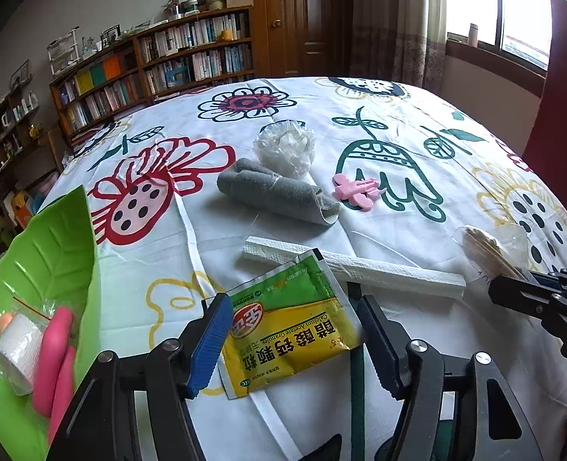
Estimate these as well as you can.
Measured point to point, the yellow-green granule sachet seen at 289,321 and the rolled grey cloth seen at 274,193 are 83 mm apart.
Weighing pixel 350,351 against the white foam strip seen at 355,267 for camera distance, the nearer is pixel 350,351.
The rolled grey cloth seen at 274,193 is more remote from the camera than the yellow-green granule sachet seen at 289,321 by 48 mm.
